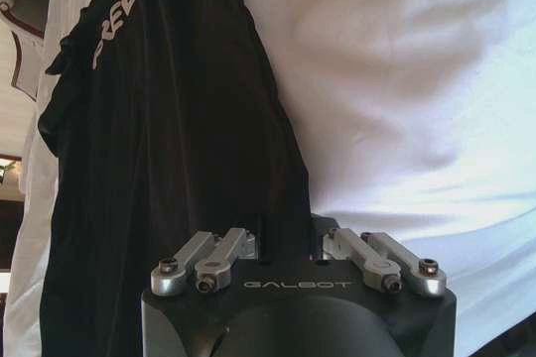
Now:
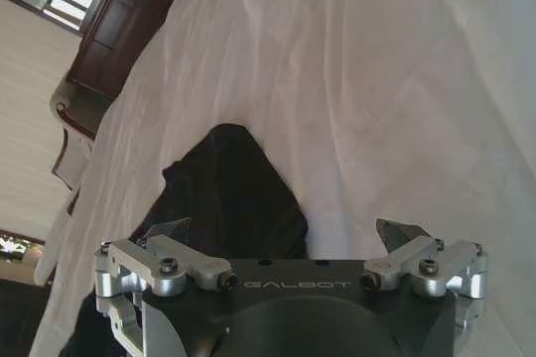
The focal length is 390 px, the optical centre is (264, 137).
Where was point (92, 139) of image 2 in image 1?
[47, 39]
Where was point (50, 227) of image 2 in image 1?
[23, 142]
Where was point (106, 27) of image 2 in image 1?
out of view
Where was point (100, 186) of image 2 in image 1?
[62, 34]
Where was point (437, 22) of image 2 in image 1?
out of view
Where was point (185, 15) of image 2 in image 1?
out of view
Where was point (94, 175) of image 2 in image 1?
[54, 33]
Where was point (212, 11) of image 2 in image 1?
out of view
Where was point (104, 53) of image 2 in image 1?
out of view
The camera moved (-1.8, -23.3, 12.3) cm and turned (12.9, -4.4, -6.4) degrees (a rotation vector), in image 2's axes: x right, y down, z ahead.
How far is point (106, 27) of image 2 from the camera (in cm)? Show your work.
In image 1: out of view, so can't triangulate
Depth ≈ 283.3 cm
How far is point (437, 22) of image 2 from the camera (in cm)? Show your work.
In image 1: out of view, so can't triangulate
Depth ≈ 25.3 cm
